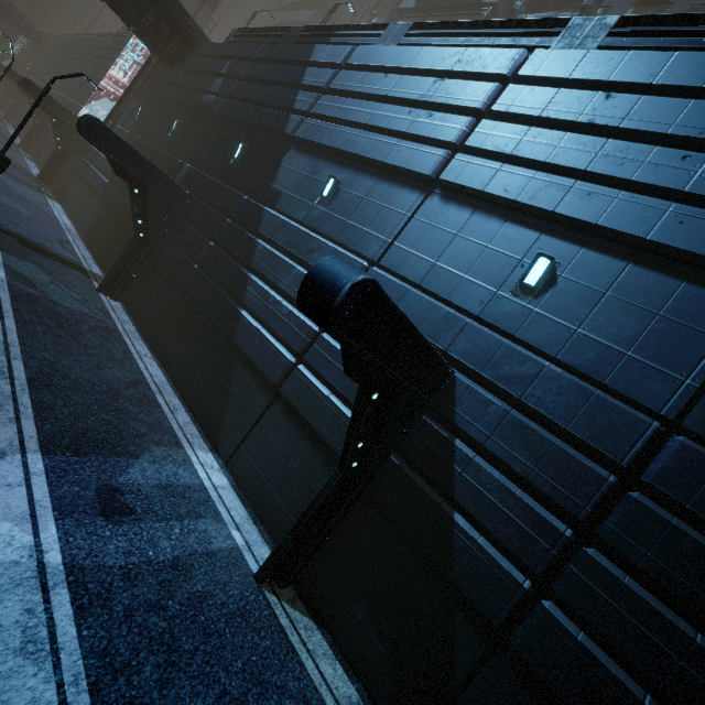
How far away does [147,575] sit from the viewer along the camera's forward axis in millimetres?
4875

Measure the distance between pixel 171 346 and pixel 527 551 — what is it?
35.1 feet

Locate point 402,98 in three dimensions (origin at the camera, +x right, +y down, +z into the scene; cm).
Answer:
(134, -678, 941)

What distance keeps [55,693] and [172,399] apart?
6972mm

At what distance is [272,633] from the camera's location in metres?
5.38

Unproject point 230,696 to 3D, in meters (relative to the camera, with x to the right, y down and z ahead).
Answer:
(-1.47, 4.15, 4.25)

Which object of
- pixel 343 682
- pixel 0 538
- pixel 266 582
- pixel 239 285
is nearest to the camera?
pixel 0 538

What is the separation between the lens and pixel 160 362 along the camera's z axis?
36.7 feet

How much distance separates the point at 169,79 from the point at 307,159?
48.0 ft

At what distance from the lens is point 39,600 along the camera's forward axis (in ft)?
12.6

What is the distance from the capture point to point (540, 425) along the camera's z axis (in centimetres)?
558

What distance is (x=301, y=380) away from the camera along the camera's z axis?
7914 mm

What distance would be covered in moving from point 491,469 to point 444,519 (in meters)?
1.09

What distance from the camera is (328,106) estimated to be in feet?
35.8

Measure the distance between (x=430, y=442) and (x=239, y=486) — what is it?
4730 mm

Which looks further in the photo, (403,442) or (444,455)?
(403,442)

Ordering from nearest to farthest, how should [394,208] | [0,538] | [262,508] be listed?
[0,538] < [262,508] < [394,208]

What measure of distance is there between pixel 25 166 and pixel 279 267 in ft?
91.6

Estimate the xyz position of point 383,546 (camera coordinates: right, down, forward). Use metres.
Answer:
(0.54, 3.37, 6.11)

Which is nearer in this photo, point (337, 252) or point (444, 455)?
point (444, 455)

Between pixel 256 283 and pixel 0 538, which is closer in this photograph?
pixel 0 538

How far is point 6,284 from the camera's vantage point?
29.9 ft

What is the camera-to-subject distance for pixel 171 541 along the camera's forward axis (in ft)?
18.4
